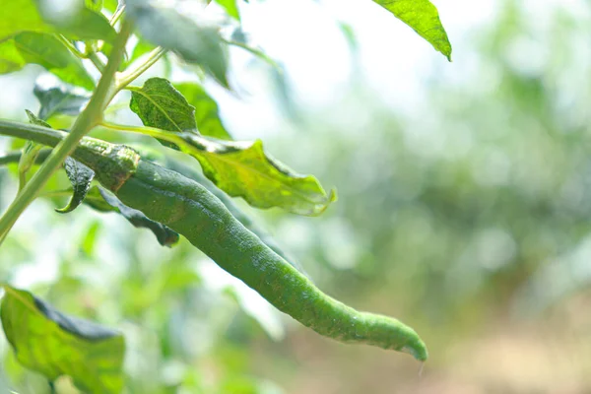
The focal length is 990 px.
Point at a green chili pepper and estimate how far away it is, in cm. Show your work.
Position in the image: (255, 261)
Edges: (128, 178), (424, 359)
Span in pixels = sqrt((424 - 128)^2 + (359 - 178)^2) = 347 px
Real span ≈ 11.5 cm
Distance from the camera = focal length * real span / span in pixels = 990 * 11.5 / 347 = 32.8 cm
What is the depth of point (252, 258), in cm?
32.8
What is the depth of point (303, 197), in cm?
36.0
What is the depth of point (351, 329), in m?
0.35
